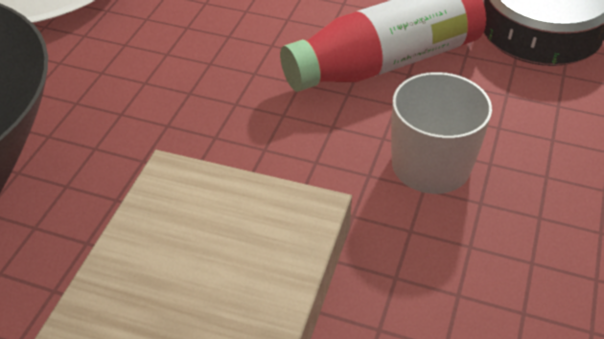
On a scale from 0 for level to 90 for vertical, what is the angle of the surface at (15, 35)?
~65°
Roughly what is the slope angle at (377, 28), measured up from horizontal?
~29°
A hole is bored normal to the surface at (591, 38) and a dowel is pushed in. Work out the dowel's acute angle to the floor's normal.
~90°
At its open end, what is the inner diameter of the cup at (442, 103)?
~5.1 centimetres
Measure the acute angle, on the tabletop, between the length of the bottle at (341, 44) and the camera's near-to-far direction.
~63°
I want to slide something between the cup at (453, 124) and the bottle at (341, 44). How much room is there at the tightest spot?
~4.7 centimetres
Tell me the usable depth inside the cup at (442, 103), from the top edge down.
~4.4 centimetres
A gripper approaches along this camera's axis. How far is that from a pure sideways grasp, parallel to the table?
~47°
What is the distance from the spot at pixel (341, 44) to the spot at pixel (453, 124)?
~8.4 centimetres
